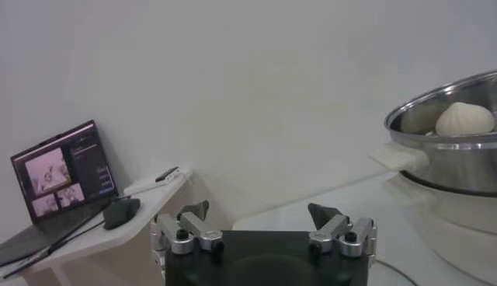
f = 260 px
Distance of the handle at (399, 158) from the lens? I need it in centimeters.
34.1 cm
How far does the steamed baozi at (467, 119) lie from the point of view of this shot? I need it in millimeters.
408 mm
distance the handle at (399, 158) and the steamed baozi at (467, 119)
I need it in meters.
0.174 m
